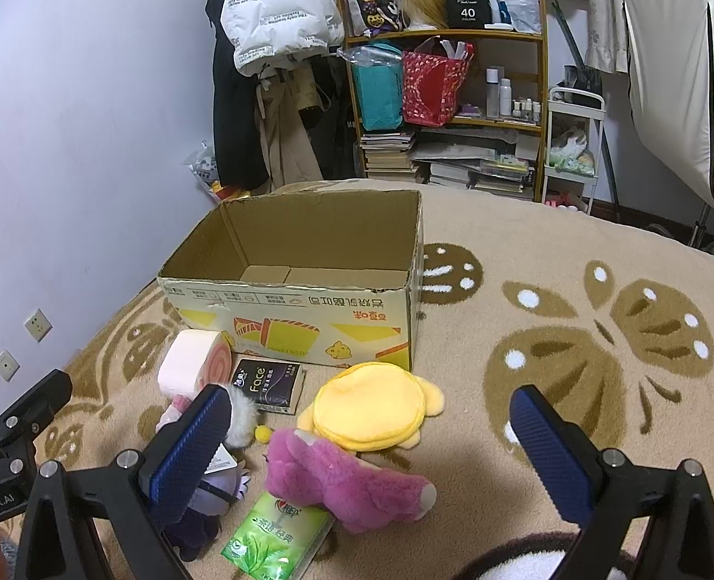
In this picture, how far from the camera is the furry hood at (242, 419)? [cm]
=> 25.3 cm
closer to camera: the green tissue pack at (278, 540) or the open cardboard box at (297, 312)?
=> the green tissue pack
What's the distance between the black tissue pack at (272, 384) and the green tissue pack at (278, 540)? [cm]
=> 14.2 cm
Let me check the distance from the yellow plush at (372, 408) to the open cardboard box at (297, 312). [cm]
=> 9.6 cm
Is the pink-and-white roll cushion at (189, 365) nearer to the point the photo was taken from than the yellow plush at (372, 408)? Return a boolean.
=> false
